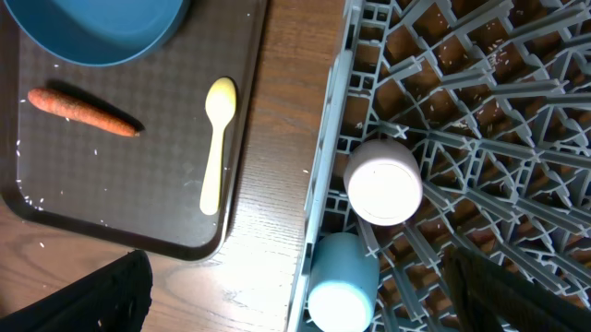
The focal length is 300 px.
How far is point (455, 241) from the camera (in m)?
0.322
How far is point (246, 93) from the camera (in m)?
0.330
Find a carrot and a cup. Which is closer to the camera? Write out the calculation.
Carrot: at (48, 100), depth ≈ 33.5 cm
Cup: at (345, 271), depth ≈ 26.9 cm
Comparison: 26.9 < 33.5
Answer: cup
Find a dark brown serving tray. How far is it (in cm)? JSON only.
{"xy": [120, 193], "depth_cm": 37.2}
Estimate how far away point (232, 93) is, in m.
0.328
